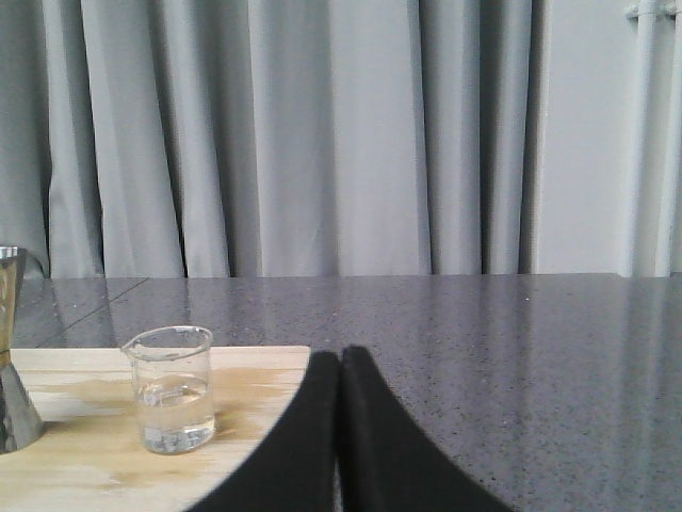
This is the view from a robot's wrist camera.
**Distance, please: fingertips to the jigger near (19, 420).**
around 287 millimeters

